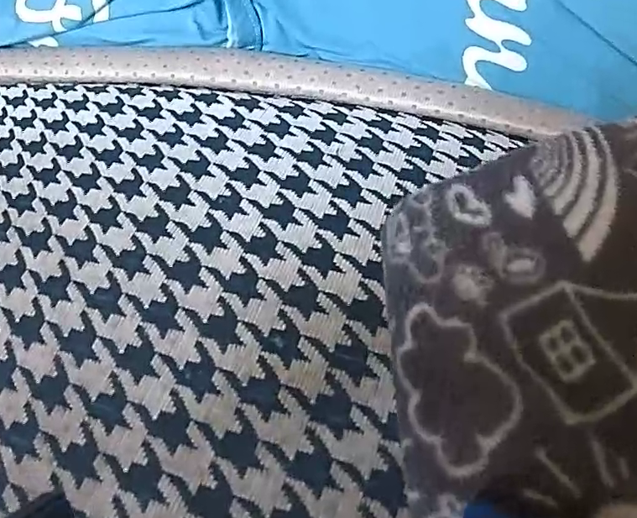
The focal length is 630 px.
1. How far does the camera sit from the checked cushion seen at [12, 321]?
22.5 centimeters.
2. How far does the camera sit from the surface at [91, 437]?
19.0 centimeters.
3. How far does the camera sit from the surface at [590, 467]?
12.9 centimeters.
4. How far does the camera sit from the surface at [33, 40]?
39.5 centimeters.
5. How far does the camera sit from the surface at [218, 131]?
31.5 centimeters.
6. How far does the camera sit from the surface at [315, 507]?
17.7 centimeters.
